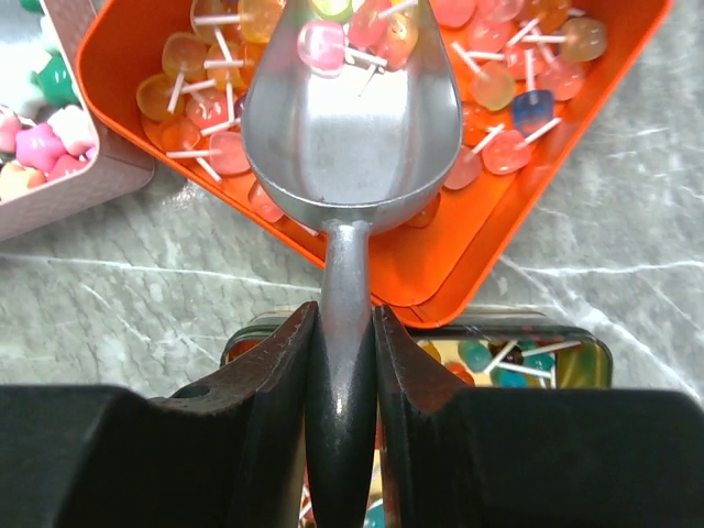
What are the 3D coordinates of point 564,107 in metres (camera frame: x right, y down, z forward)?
(0.105, -0.079, 0.220)

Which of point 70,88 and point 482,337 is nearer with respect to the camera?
point 482,337

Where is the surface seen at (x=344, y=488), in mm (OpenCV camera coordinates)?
(-4, 58, 109)

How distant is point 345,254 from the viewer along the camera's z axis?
0.432 feet

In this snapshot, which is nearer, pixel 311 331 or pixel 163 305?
pixel 311 331

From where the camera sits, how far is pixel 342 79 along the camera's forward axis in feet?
0.51

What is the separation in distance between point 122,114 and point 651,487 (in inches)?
8.91

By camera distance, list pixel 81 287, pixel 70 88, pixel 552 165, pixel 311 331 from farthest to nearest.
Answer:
pixel 81 287, pixel 70 88, pixel 552 165, pixel 311 331

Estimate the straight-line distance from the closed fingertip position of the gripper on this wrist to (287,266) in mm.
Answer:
89

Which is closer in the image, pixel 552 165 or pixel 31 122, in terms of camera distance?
pixel 552 165

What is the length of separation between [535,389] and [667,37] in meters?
0.28

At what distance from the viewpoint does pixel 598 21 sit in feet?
0.67

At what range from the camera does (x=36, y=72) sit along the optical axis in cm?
21.5

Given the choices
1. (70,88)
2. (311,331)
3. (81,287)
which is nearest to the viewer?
(311,331)

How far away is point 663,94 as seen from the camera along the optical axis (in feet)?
0.76

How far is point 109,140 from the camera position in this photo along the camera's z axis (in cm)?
18.1

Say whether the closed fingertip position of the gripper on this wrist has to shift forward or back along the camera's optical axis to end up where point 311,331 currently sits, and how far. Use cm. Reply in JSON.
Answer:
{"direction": "back", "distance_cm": 2.1}

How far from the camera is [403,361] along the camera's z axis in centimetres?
9.4

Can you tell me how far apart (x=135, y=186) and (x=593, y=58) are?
0.24m

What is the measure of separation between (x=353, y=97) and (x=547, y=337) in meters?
0.12

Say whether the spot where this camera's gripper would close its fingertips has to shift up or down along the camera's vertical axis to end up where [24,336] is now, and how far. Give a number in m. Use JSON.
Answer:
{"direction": "down", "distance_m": 0.021}

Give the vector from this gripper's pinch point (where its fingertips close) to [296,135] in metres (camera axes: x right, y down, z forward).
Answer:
(-0.017, -0.063, 0.003)

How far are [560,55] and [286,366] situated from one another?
0.697ft

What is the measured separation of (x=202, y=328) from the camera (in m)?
0.23

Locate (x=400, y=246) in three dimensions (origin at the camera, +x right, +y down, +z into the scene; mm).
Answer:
(21, -8, 227)

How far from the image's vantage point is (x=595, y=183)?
0.770 feet

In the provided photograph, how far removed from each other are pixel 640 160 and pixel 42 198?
0.971ft
